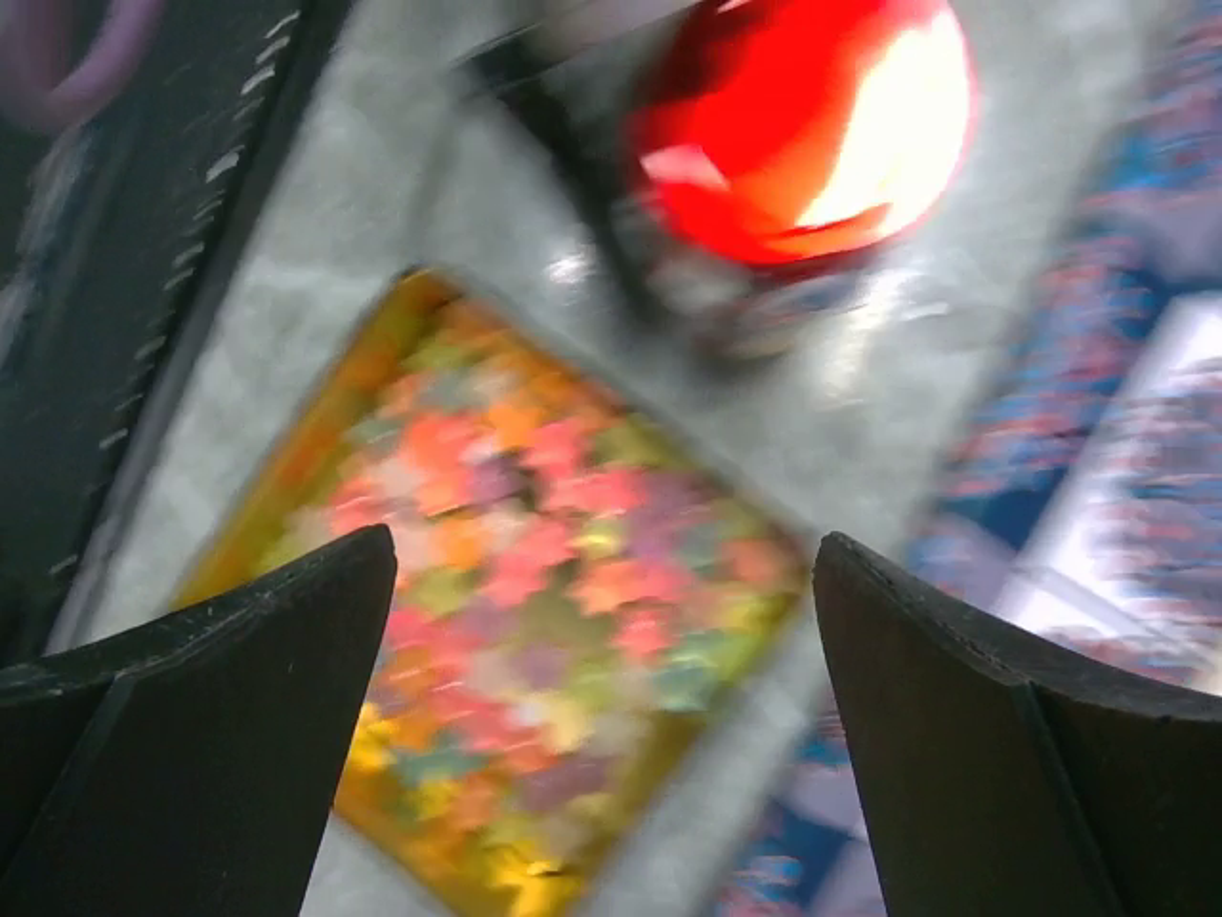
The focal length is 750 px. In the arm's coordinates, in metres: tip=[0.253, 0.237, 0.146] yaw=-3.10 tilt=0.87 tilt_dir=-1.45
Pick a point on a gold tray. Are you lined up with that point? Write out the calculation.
Gold tray: at (499, 788)
Where the gripper would land if it went straight down: (650, 503)
Offset right in the image ≈ -0.059 m
Offset up in the image ≈ -0.110 m
Image right, in the arm's axes = (cos(yaw), sin(yaw)) = (cos(-3.10), sin(-3.10)) = (-0.999, -0.042)
Image up, in the arm's axes = (-sin(yaw), cos(yaw)) = (0.042, -0.999)
Move = offset right × image right + offset up × image up = -0.059 × (-0.999, -0.042) + (-0.110) × (0.042, -0.999) = (0.054, 0.112) m
Target = tip + move = (0.253, 0.237) + (0.054, 0.112) = (0.307, 0.349) m
Length of the move = √(0.054² + 0.112²) = 0.124 m
Lined up (within 0.02 m)? 0.124 ≥ 0.02, so no
